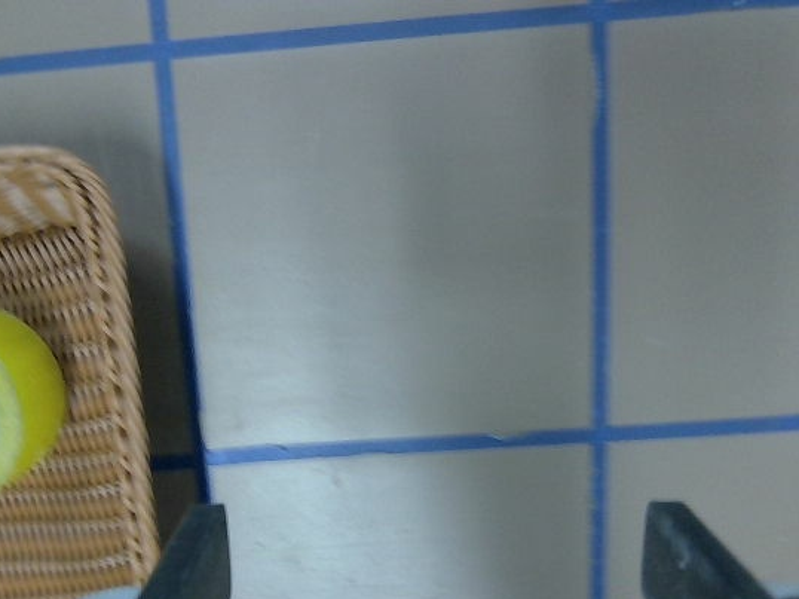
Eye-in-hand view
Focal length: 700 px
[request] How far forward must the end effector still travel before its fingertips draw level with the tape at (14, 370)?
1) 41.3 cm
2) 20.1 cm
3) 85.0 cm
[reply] 2
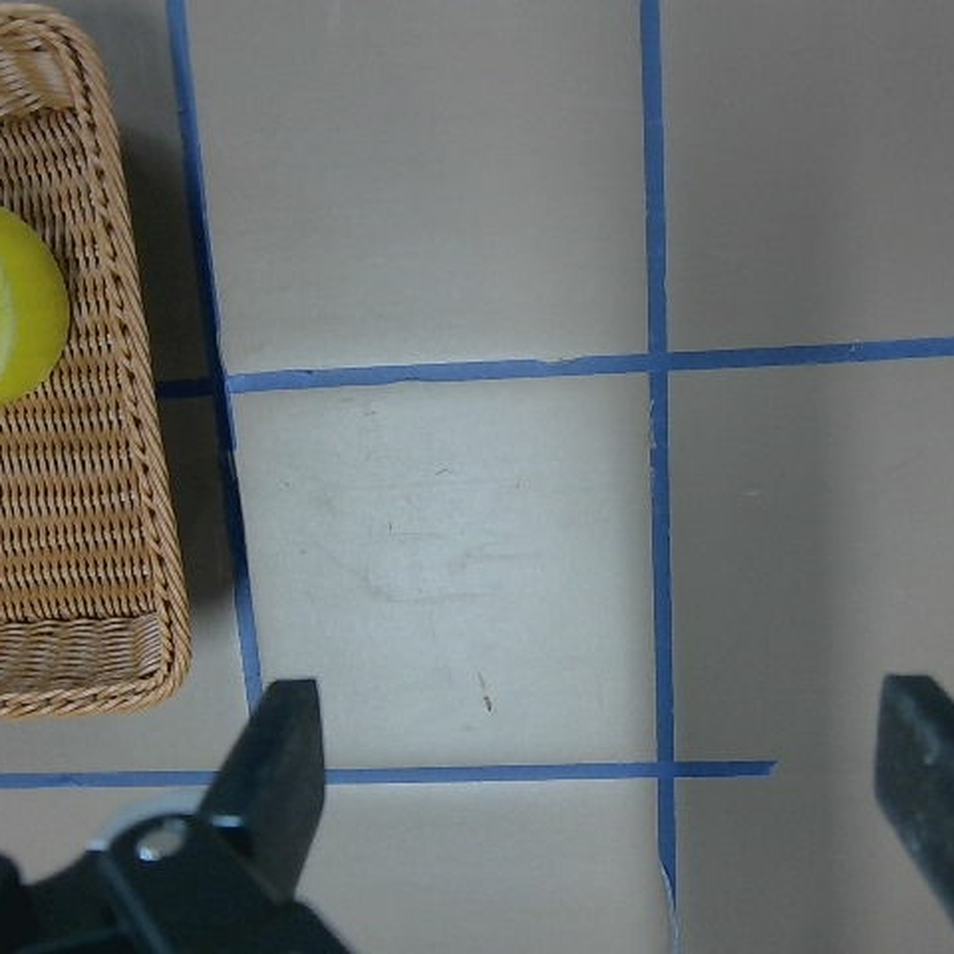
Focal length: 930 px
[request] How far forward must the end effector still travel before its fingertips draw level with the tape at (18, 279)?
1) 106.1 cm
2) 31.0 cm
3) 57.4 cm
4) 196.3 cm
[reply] 2
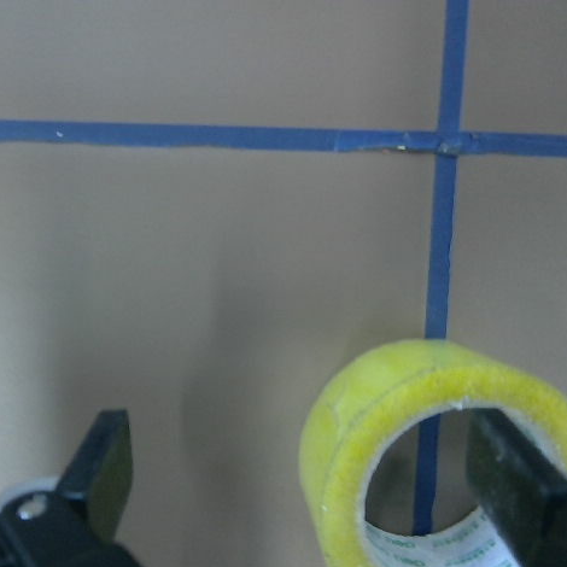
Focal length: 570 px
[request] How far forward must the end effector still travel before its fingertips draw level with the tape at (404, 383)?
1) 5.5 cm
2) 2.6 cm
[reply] 1
